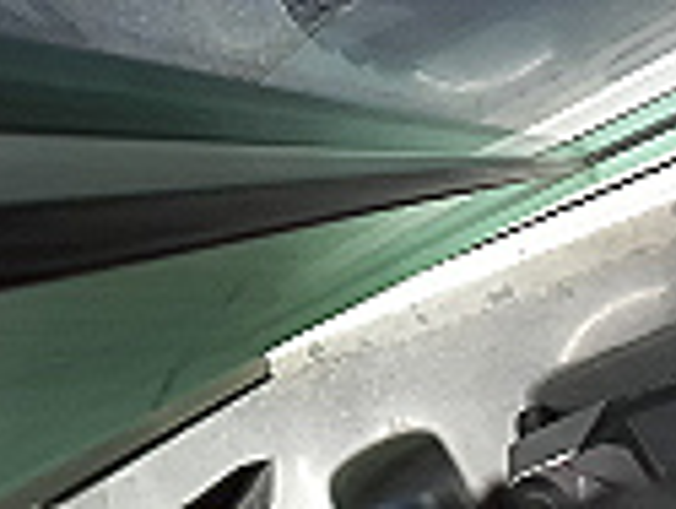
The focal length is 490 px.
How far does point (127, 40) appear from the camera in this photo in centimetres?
15.6

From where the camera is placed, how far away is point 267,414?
1.53 meters

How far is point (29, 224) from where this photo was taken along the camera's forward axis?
136 mm

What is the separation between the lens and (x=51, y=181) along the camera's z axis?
149 millimetres

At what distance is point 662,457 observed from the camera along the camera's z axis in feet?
2.21

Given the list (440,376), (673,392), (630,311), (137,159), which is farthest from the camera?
(440,376)

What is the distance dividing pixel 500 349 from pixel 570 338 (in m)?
0.15

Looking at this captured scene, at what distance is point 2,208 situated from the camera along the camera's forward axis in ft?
0.44

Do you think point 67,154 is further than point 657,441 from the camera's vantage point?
No

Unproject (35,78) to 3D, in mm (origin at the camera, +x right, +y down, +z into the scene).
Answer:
(-87, -51, 145)

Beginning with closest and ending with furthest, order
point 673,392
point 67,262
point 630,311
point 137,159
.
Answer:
point 67,262 → point 137,159 → point 673,392 → point 630,311

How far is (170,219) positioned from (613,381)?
1019mm

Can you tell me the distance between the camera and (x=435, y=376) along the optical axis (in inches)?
46.32

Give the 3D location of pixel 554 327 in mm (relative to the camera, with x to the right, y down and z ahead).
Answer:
(449, 152, 995)

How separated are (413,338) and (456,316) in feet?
0.43

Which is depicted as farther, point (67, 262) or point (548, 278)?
point (548, 278)

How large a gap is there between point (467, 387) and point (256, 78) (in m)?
1.06

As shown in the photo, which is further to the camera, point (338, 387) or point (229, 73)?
point (338, 387)

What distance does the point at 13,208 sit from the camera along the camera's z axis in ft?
0.44

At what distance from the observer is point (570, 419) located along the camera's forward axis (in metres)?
0.81

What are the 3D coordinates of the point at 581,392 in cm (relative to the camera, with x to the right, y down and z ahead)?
(50.2, 28.6, 98.6)

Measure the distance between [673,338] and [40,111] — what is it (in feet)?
3.39

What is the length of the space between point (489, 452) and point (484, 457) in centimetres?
2.0
